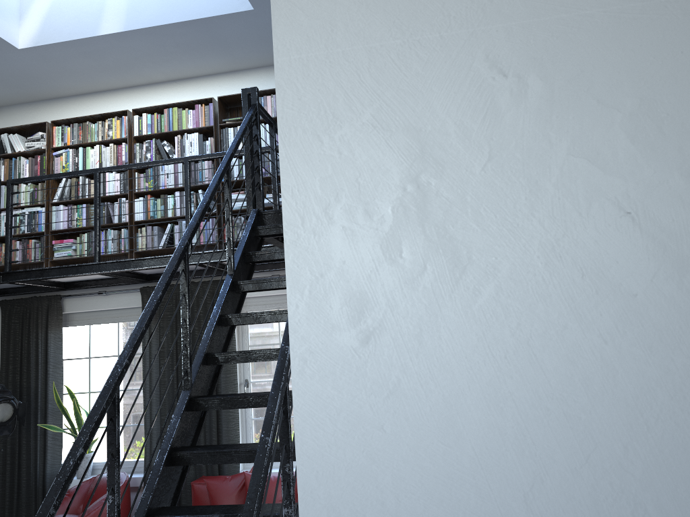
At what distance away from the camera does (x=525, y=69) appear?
90 cm

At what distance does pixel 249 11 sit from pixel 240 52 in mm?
731

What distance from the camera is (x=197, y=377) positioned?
2.54 metres

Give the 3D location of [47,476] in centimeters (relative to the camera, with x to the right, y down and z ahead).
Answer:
(-282, 230, 565)

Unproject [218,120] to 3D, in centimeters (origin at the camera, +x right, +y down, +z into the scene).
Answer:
(-122, -111, 577)

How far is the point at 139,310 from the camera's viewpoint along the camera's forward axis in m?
6.05

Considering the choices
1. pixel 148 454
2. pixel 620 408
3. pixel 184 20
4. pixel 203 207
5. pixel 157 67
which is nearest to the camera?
pixel 620 408

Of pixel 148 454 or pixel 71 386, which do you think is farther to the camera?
pixel 71 386

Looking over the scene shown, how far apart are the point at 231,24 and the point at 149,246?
2.19m

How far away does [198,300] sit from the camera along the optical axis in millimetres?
5711

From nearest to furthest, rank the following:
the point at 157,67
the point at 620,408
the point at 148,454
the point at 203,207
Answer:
the point at 620,408 < the point at 203,207 < the point at 148,454 < the point at 157,67

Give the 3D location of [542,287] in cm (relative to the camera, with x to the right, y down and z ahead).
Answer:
(28, 8, 85)

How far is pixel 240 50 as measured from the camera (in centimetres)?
572

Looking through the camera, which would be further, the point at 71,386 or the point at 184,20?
the point at 71,386

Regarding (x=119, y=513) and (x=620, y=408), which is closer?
(x=620, y=408)

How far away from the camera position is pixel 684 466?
0.78 metres

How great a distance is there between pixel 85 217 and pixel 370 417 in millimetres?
5679

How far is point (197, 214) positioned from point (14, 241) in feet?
13.8

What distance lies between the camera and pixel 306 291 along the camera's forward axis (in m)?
0.91

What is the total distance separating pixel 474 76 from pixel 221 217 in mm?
4990

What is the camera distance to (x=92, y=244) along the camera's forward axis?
5.82 metres

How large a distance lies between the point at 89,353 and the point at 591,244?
6.11 metres

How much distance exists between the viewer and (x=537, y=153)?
0.88m
